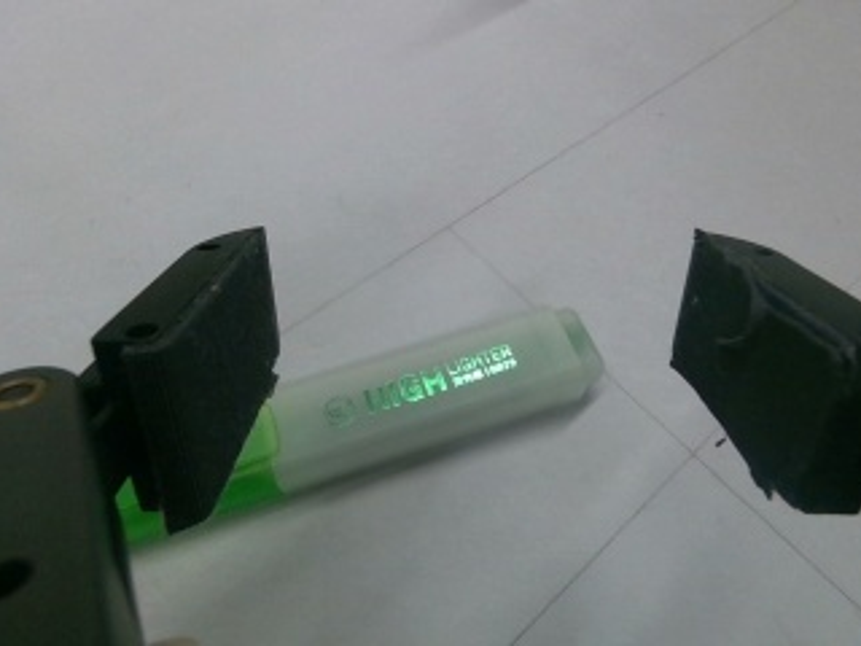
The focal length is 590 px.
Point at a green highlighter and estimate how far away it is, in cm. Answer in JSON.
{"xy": [434, 397], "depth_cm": 13.5}
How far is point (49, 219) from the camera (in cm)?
17.3
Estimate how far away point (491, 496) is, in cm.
13.7
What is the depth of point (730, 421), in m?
0.092
